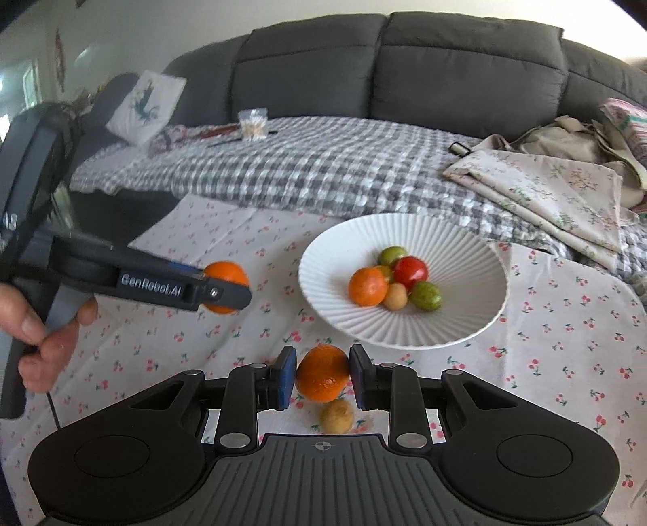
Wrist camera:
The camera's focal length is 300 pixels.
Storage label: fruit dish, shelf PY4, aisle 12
- What depth would a depth sensor at the camera report for point column 464, row 464? Use a full sentence.
- The camera sees point column 464, row 464 at a depth of 4.6 cm.
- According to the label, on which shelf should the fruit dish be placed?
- The fruit dish should be placed on shelf PY4.
- How far does point column 248, row 488 lie from the point of view of this shot? Use a full sentence.
- The camera is separated from point column 248, row 488 by 4.3 cm.
- Estimate the distance between the camera and the small tan fruit near column 337, row 415. Use a full sentence.
- The small tan fruit near column 337, row 415 sits 20.0 cm from the camera.
- Determine the distance from the white ribbed plate near column 465, row 275 to the small tan fruit near column 337, row 415. Use a full sentence.
- Taking depth into account, the white ribbed plate near column 465, row 275 and the small tan fruit near column 337, row 415 are 20.2 cm apart.
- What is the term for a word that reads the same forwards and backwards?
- A palindrome
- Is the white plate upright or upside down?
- Upright
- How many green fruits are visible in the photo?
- There are two green fruits visible.
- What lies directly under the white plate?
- A white cloth with a small red floral pattern lies under the plate.
